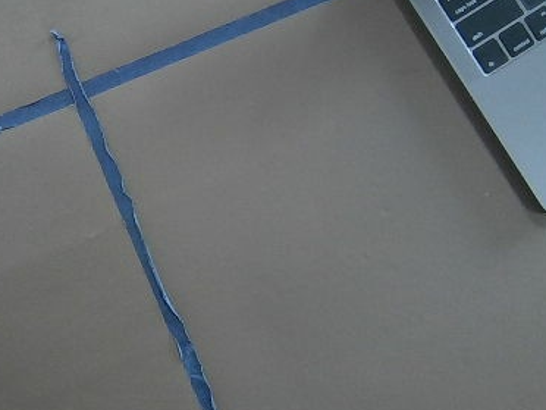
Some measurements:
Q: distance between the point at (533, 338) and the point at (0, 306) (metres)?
The point at (533, 338) and the point at (0, 306) are 0.314 metres apart.

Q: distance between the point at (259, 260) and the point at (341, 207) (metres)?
The point at (259, 260) and the point at (341, 207) are 0.058 metres apart.

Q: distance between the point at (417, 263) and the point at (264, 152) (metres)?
The point at (417, 263) and the point at (264, 152) are 0.112 metres apart.

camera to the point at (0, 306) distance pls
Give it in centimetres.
From the lens, the point at (0, 306) is about 37.9 centimetres away.

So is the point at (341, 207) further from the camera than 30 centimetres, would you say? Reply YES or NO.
YES.

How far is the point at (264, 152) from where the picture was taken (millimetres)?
Along the camera's viewing axis, the point at (264, 152) is 408 millimetres out.

